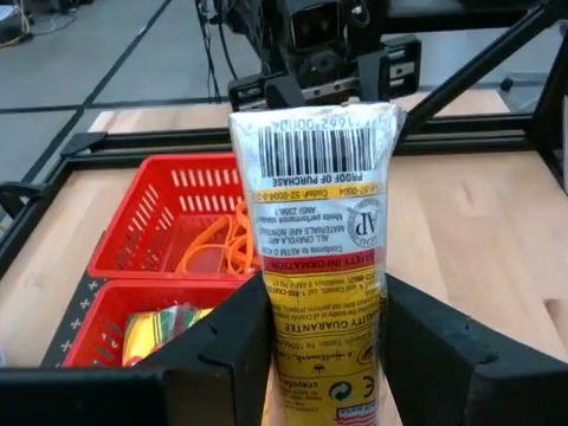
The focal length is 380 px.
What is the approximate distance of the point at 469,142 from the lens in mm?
566

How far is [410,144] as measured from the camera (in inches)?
22.71

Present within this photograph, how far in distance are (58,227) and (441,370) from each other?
0.589m

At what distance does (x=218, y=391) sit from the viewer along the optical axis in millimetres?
52

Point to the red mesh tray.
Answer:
(172, 195)

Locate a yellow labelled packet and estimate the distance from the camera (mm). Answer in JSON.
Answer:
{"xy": [320, 225], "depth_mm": 80}

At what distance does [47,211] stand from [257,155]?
0.600 metres

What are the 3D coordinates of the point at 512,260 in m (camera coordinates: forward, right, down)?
(0.431, 0.261, 0.054)

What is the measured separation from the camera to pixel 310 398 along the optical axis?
0.291 feet

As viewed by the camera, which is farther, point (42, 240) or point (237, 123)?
point (42, 240)

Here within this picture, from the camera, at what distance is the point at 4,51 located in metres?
3.723

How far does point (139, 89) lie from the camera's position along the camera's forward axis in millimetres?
2870

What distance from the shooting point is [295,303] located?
0.084 m

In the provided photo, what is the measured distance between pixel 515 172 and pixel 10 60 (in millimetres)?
4342

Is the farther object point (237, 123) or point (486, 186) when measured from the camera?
point (486, 186)

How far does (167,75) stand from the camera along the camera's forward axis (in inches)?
117.74

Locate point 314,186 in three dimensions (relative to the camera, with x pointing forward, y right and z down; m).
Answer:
(0.079, 0.006, -0.005)

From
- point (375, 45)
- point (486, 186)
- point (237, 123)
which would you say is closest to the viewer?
point (237, 123)

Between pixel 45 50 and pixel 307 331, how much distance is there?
4.496 metres
